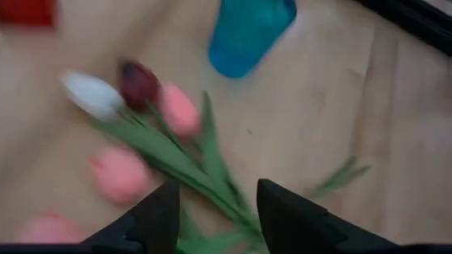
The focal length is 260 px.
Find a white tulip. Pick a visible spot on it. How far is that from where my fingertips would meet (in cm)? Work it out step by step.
Where the fingertips would meet: at (220, 192), depth ≈ 11.0 cm
White tulip: at (94, 95), depth ≈ 20.7 cm
Forward = object depth − fingertip depth = 20.7 − 11.0 = 9.7 cm
Right of the fingertips ≈ -9.1 cm
Down from the fingertips ≈ -6.0 cm
Distance = √(forward² + right² + down²) = √(9.7² + (-9.1)² + (-6.0)²) = 14.6 cm
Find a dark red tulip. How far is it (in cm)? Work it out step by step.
Position in the image: (138, 82)
Edge pixels: (139, 63), (139, 110)
Span in pixels = 110 − 63 = 47 px
Actual span ≈ 4.2 cm
Distance = focal length × actual span / span in pixels = 260 × 4.2 / 47 = 23.2 cm
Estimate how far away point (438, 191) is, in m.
0.299
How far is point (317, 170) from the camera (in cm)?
26.3
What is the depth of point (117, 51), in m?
0.254
